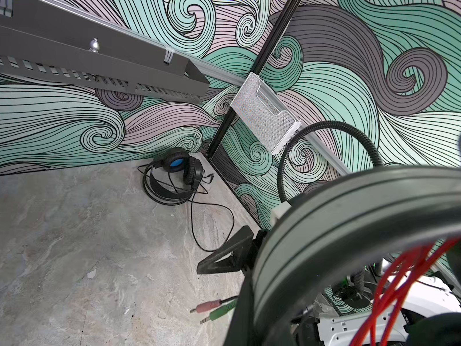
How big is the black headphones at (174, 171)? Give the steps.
True size ≈ 19.4 cm
Edge pixels: (161, 199), (185, 150)
Size in pixels = sqrt((185 - 161)^2 + (199 - 150)^2) = 55 px
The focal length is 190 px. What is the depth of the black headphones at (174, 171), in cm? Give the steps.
Depth = focal length * true size / size in pixels = 190 * 19.4 / 55 = 67.0 cm
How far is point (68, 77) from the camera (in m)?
0.321
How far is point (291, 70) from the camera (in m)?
0.752
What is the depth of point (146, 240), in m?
0.558
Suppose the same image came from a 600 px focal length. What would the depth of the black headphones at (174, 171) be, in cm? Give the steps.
Depth = focal length * true size / size in pixels = 600 * 19.4 / 55 = 211.6 cm
